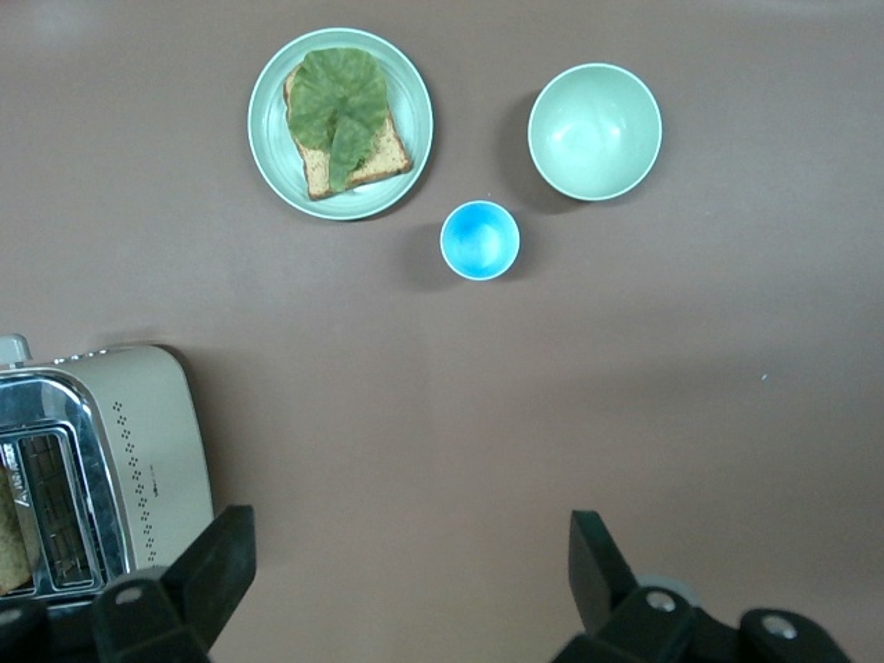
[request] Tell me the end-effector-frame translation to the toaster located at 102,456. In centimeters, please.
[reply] 28.6 left, 6.6 down and 28.8 forward
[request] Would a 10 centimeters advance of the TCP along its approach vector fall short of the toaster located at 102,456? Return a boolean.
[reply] true
